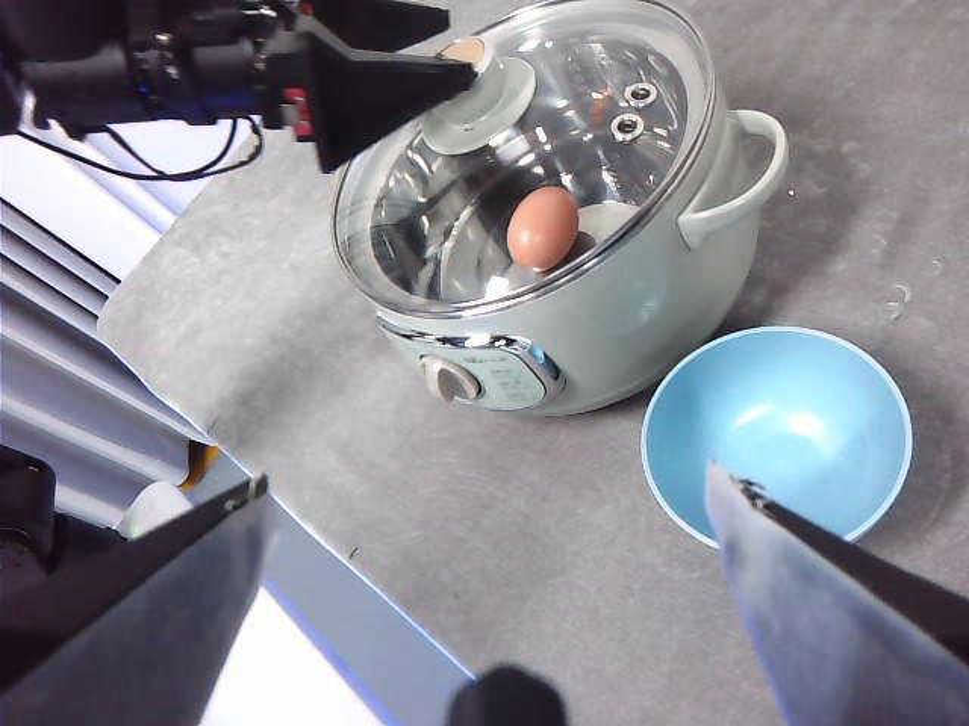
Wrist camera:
(1) In this image, is the brown egg near column 544, row 227 narrower than 0.7 in? True or false?
Solution: false
(2) For my depth test, please say which of the steamer near column 606, row 301 and the brown egg near column 544, row 227 is the farther object.
Solution: the brown egg
